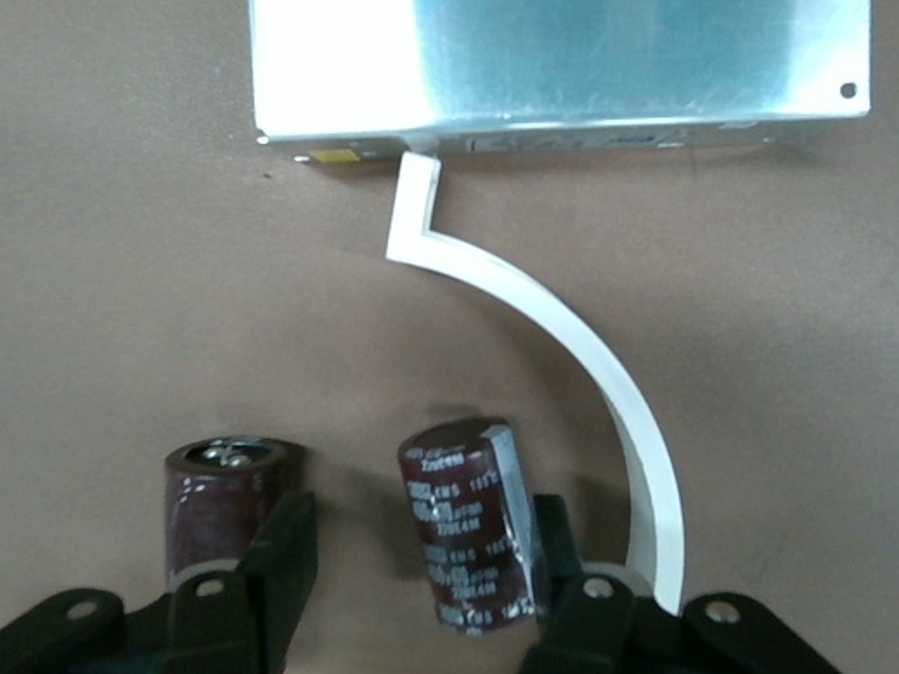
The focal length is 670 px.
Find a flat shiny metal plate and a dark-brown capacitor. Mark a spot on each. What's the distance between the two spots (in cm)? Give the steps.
Flat shiny metal plate: pixel (563, 7), depth ≈ 13.9 cm
Dark-brown capacitor: pixel (463, 518), depth ≈ 15.7 cm
Difference across the image ≈ 11.4 cm
Depth difference = 15.7 - 13.9 = 1.8 cm
Distance = sqrt(difference across the image^2 + depth difference^2) = sqrt(11.4^2 + 1.8^2) = 11.5 cm
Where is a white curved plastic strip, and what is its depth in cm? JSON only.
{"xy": [584, 340], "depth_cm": 15.8}
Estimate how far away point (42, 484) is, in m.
0.19
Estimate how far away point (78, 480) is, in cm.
18.6
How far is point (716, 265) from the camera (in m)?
0.18
